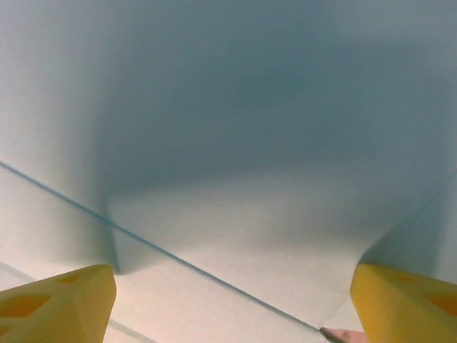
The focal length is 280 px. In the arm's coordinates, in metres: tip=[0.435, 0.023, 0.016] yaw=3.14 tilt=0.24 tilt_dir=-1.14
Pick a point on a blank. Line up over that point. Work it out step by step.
Blank: pixel (235, 214)
Spot straight below the gripper: (234, 271)
Error right in the picture ≈ 0.001 m
Error up in the picture ≈ 0.021 m
Picture right, in the arm's axes = (cos(yaw), sin(yaw)) = (cos(3.14), sin(3.14)) = (-1.000, 0.002)
Picture up, in the arm's axes = (-sin(yaw), cos(yaw)) = (-0.002, -1.000)
Move = error right × picture right + error up × picture up = 0.001 × (-1.000, 0.002) + 0.021 × (-0.002, -1.000) = (-0.001, -0.021) m
Target = tip + move = (0.435, 0.023) + (-0.001, -0.021) = (0.434, 0.002) m
Distance to move = √((-0.001)² + (-0.021)²) = 0.021 m
Lined up to begin with (within 0.02 m)? 0.021 ≥ 0.02, so no
